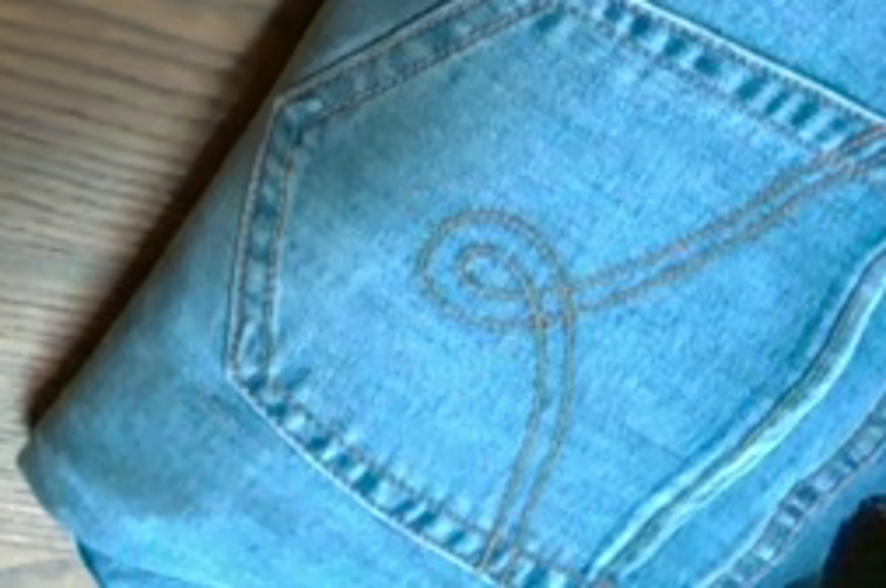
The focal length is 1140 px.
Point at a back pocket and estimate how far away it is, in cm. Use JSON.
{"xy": [586, 222], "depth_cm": 23.2}
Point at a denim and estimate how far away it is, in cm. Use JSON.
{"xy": [688, 208], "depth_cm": 23.4}
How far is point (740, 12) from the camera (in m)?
0.219
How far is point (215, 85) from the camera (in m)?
0.262
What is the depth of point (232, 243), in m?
0.235
